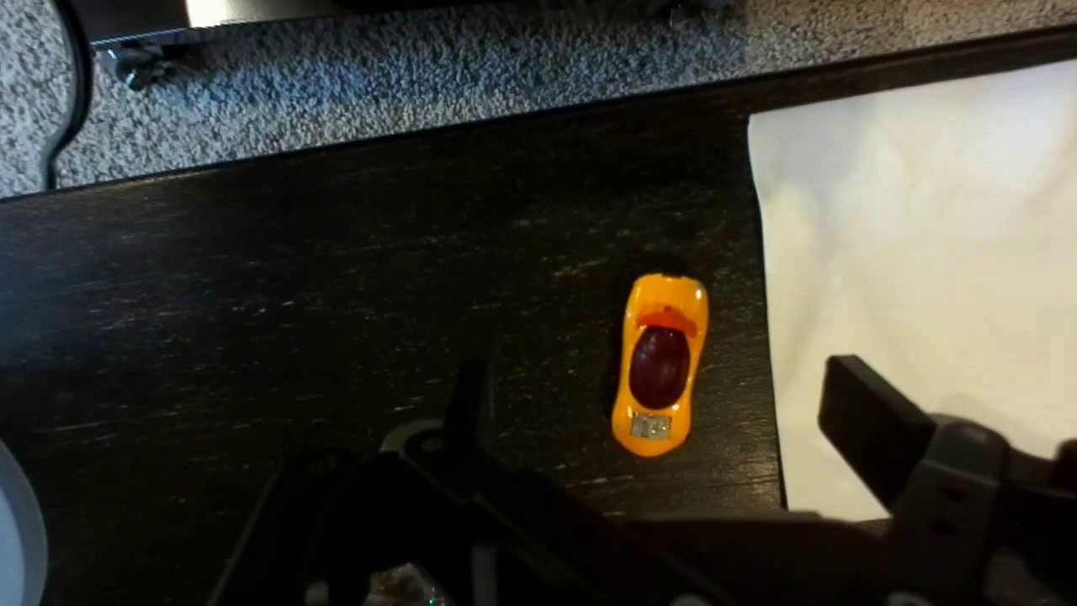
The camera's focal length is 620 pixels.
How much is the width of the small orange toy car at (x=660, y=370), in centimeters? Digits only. 2.8
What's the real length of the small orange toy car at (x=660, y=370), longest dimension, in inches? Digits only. 2.8
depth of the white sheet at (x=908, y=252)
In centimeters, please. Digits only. 23.2
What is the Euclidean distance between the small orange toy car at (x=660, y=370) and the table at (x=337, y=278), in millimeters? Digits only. 133
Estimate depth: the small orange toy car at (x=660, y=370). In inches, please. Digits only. 8.9
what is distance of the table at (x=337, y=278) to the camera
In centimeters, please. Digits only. 25.1
